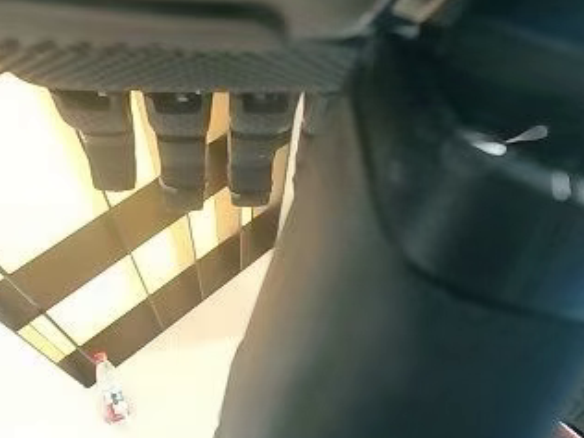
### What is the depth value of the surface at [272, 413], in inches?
~2.7 in

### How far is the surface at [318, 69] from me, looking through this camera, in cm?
~6.8 cm

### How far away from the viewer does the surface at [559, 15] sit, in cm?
~5.6 cm

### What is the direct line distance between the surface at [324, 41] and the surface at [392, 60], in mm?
~9 mm

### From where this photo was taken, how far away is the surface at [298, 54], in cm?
~6.5 cm

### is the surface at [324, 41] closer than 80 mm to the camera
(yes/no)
Yes

